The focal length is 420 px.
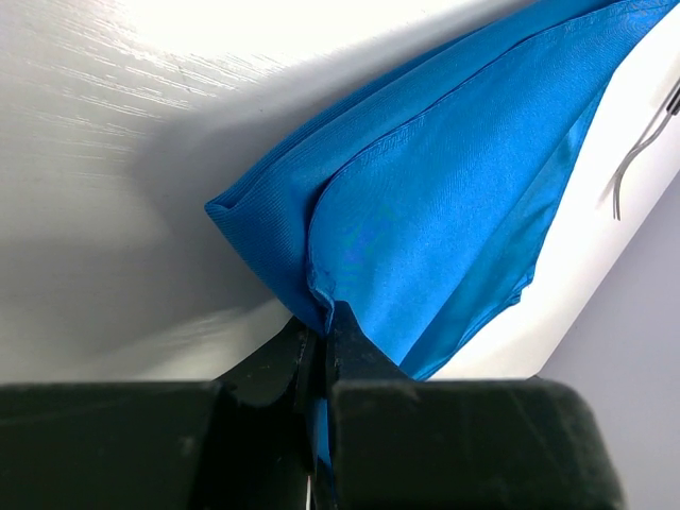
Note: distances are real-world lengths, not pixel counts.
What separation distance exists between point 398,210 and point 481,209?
0.07m

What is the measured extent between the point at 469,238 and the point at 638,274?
1.971 ft

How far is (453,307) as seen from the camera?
0.27 metres

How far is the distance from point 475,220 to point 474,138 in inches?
2.01

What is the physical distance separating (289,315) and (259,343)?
0.053 feet

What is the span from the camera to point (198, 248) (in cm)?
12.0

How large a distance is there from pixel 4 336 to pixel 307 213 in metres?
0.08

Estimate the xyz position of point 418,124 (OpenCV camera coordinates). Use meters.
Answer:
(0.026, -0.047, 0.143)

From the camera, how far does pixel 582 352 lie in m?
0.72

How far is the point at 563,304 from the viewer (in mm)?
552

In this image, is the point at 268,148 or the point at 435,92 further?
the point at 435,92

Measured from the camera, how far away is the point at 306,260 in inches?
5.19

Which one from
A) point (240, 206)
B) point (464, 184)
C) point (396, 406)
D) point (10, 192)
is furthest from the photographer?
point (464, 184)

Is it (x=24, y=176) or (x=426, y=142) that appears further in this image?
(x=426, y=142)

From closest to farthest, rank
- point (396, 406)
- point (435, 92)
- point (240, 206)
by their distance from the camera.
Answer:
1. point (396, 406)
2. point (240, 206)
3. point (435, 92)

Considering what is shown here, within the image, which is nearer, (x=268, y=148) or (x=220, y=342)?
(x=268, y=148)

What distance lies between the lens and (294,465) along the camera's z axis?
6.4 cm

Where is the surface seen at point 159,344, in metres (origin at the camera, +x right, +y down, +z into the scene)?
(-0.058, 0.026, 0.130)

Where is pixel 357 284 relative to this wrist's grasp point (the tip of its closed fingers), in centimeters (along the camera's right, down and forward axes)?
(1.2, -0.7, 1.5)

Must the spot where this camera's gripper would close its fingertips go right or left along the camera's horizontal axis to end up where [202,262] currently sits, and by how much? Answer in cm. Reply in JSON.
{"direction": "left", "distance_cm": 3.6}

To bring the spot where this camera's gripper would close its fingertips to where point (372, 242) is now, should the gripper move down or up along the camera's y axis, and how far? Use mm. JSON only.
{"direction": "up", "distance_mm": 23}

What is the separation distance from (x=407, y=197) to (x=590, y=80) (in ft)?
0.49

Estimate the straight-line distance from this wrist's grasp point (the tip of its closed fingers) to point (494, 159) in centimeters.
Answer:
10.8

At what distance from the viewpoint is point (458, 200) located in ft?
0.62

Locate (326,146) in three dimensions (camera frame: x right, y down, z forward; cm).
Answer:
(-0.5, -3.3, 12.1)

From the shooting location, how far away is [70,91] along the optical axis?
8.1 centimetres

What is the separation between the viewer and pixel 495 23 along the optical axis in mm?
151
